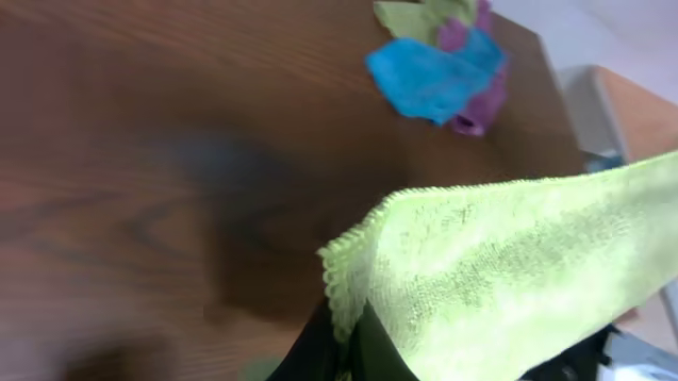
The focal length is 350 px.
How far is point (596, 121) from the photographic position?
1.108 meters

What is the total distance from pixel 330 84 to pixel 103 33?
28.8 centimetres

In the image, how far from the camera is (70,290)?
301 millimetres

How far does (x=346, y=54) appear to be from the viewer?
56.6 centimetres

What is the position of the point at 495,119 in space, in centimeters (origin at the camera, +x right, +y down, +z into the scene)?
(33.7, -15.3, 73.9)

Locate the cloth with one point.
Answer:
[510,277]

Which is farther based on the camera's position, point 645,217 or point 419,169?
point 419,169

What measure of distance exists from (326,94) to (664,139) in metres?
1.450

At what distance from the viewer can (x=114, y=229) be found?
13.04 inches

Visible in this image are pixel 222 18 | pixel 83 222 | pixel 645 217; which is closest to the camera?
pixel 645 217

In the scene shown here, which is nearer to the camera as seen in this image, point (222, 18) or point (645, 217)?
point (645, 217)

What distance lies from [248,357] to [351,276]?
0.322 m

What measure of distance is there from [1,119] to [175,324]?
0.244 meters

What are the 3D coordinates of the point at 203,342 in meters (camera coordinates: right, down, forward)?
(-0.133, 0.150, 0.340)

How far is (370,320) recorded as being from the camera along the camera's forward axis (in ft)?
0.248

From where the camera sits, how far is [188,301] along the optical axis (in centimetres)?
34.5

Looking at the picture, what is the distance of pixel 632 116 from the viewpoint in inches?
46.24

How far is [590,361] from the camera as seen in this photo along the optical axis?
38.6 cm
